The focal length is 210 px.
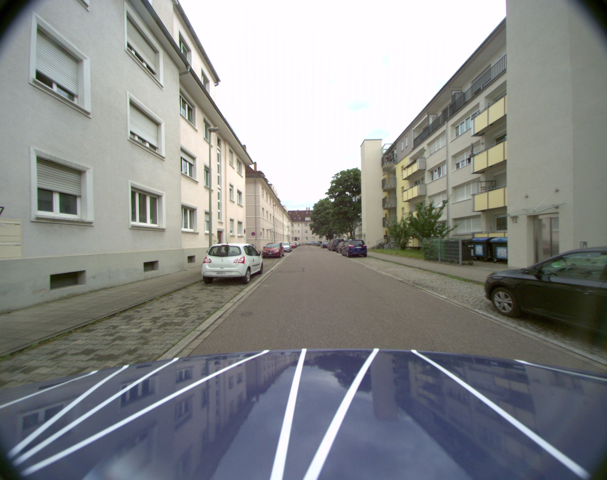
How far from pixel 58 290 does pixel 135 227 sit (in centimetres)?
307

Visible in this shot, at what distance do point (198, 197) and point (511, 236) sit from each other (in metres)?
16.0

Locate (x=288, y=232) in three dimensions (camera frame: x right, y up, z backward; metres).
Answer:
(-5.31, 3.11, -69.09)

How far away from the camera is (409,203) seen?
86.8 ft

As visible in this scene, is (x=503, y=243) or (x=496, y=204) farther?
(x=496, y=204)

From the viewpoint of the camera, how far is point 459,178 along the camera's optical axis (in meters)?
17.8

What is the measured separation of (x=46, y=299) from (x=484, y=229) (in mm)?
21858

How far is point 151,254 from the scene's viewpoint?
8392 millimetres

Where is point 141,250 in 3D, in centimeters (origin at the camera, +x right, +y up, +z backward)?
(-610, -29, -799)

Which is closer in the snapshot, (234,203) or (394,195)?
(234,203)

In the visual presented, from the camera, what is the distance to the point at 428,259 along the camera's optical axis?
45.8 feet

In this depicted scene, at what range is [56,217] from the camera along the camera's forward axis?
549 cm

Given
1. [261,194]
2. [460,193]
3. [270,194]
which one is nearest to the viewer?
[460,193]

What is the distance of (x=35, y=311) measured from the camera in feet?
15.6

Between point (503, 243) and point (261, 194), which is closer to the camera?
point (503, 243)

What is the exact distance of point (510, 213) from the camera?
9210 mm

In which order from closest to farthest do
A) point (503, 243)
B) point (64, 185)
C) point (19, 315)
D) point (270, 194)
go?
point (19, 315) < point (64, 185) < point (503, 243) < point (270, 194)

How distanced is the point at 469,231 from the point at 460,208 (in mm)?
2118

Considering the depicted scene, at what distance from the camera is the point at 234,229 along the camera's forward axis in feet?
63.9

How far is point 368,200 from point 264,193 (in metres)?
15.5

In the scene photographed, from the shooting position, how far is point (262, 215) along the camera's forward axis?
30.4 metres

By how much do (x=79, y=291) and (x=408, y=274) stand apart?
11637 mm

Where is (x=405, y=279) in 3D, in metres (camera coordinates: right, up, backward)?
(4.26, -1.54, -8.97)
